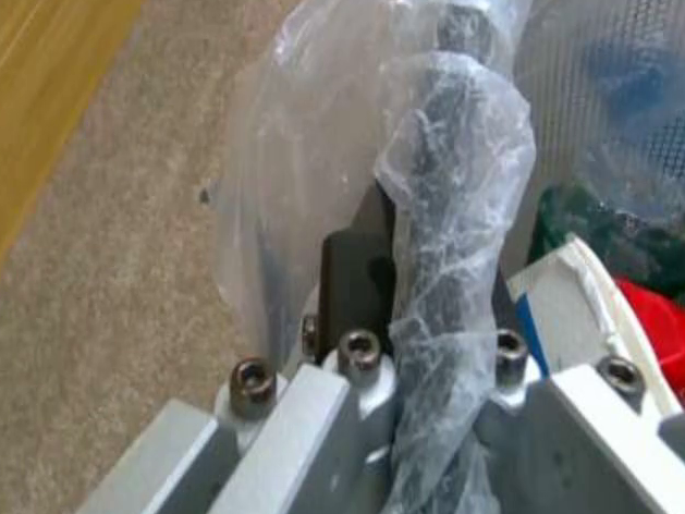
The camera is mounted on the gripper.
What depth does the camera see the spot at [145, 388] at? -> The camera is separated from the spot at [145, 388] by 15.4in.
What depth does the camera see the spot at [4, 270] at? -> The camera is separated from the spot at [4, 270] by 17.2in.
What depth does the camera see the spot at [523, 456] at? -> The camera is separated from the spot at [523, 456] by 3.8in.
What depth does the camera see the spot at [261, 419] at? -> The camera is separated from the spot at [261, 419] by 3.6in.
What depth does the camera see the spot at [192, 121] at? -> The camera is separated from the spot at [192, 121] by 18.8in.
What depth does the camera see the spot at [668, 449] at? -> The camera is separated from the spot at [668, 449] by 2.8in.
